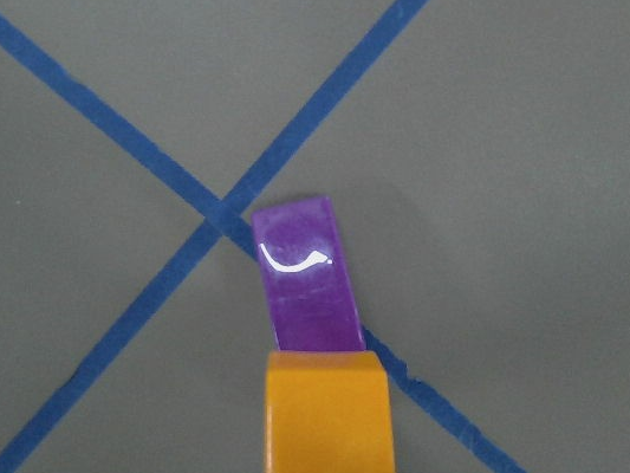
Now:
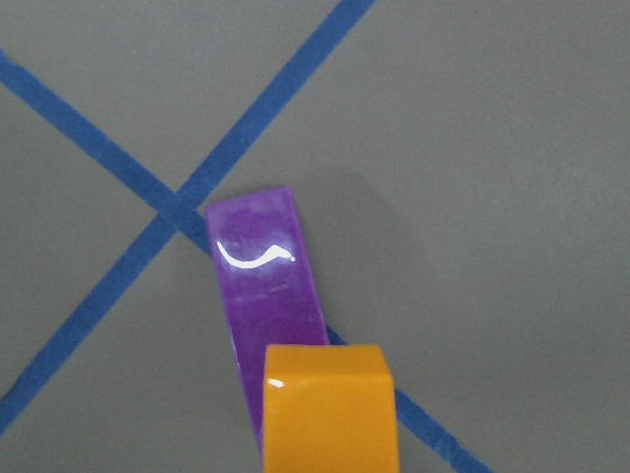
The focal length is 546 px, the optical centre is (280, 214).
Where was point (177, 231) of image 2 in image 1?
[223, 235]
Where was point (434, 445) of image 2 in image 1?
[458, 434]
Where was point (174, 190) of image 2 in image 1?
[220, 198]
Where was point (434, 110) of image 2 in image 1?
[462, 124]
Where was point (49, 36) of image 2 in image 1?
[106, 55]
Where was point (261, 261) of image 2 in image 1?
[304, 266]
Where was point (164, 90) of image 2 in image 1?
[212, 105]
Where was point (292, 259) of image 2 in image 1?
[330, 262]
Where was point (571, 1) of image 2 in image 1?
[594, 22]
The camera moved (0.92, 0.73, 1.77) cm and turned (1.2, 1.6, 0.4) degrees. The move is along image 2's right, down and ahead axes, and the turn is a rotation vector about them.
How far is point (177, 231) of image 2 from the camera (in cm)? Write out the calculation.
Same point in image 1: (223, 235)
Lens distortion: small
Corrected for the turn = (223, 235) rotated by (-1.2, -1.6, -0.4) degrees = (208, 247)
Disparity in x = 208 − 177 = 31 px
Pixels from centre = 208 − 280 = -72 px
Depth = (focal length × move right − pixels from centre × move ahead) ÷ disparity = (546 × 0.92 − (-72) × 1.77) ÷ 31 = (502.32 − (-127.44)) ÷ 31 = 629.76 ÷ 31 = 20.3 cm
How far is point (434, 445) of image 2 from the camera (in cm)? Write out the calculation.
Same point in image 1: (458, 434)
Lens distortion: small
Corrected for the turn = (458, 434) rotated by (-1.2, -1.6, -0.4) degrees = (444, 444)
Disparity in x = 444 − 434 = 10 px
Pixels from centre = 444 − 280 = 164 px
Depth = (focal length × move right − pixels from centre × move ahead) ÷ disparity = (546 × 0.92 − 164 × 1.77) ÷ 10 = (502.32 − 290.28) ÷ 10 = 212.04 ÷ 10 = 21.2 cm
